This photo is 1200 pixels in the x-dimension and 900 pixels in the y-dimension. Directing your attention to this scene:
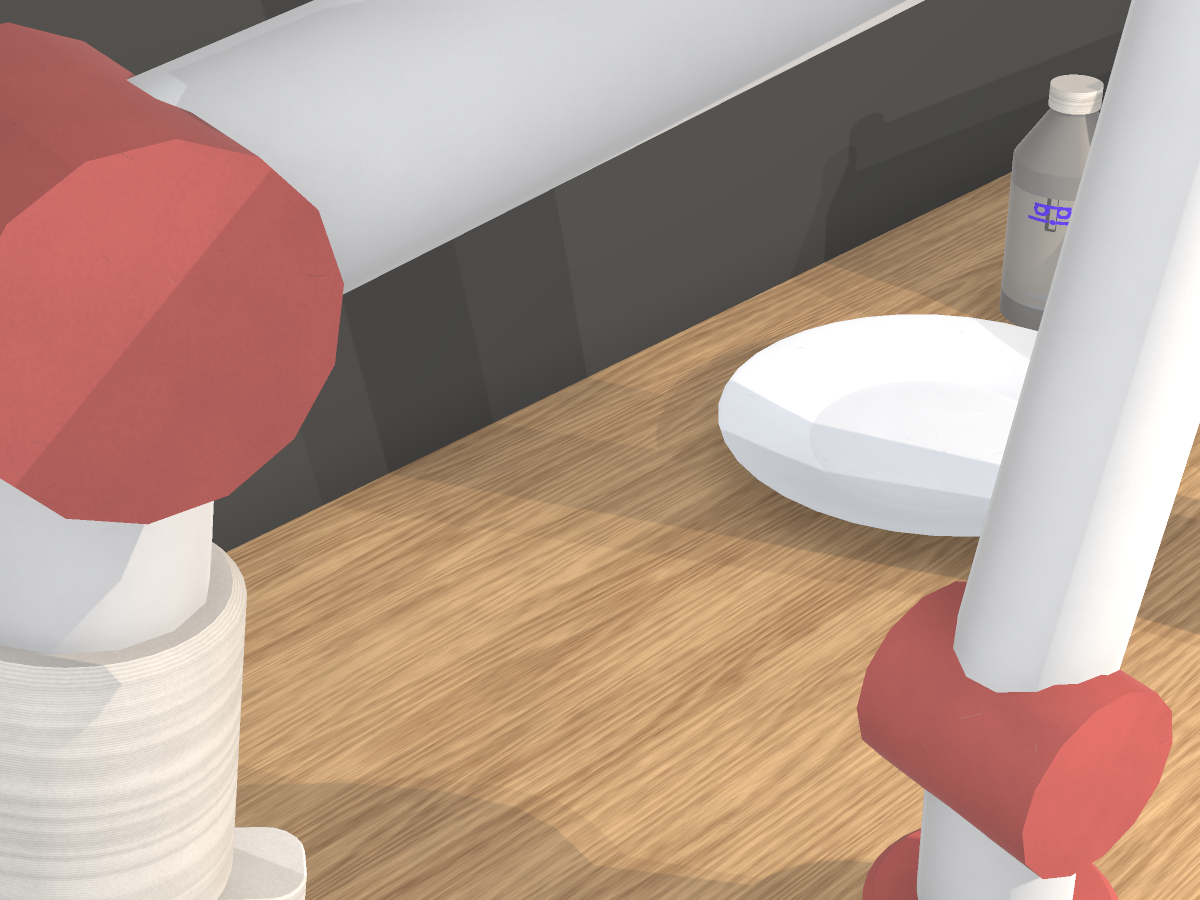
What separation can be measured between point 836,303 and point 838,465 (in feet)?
0.65

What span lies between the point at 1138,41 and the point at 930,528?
0.41m

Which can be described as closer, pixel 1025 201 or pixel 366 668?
pixel 366 668

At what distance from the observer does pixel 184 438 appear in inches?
13.31

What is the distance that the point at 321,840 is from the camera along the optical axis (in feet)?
2.54

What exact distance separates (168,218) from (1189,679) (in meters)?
0.65

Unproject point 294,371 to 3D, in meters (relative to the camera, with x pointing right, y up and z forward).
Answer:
(-0.056, 0.015, 0.346)

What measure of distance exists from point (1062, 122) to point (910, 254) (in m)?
0.17

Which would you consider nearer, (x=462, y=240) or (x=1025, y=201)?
(x=462, y=240)

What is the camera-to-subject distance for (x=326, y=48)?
0.35 metres

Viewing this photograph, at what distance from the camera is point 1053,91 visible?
1.08 meters

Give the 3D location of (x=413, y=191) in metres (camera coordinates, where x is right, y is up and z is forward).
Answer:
(-0.036, 0.050, 0.361)

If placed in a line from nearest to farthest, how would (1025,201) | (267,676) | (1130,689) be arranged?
(1130,689) → (267,676) → (1025,201)

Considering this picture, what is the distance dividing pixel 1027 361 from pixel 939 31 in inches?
10.42

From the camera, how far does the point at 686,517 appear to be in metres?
0.97

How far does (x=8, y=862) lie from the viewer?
37.6 centimetres

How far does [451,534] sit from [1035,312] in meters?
0.40

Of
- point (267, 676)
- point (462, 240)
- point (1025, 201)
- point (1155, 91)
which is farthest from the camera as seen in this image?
point (1025, 201)

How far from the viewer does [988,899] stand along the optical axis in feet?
2.13

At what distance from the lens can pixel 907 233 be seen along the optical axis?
1258 mm

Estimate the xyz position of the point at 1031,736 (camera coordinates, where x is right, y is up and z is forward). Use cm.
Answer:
(13.8, -9.1, 59.8)

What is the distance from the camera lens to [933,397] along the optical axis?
3.483 ft
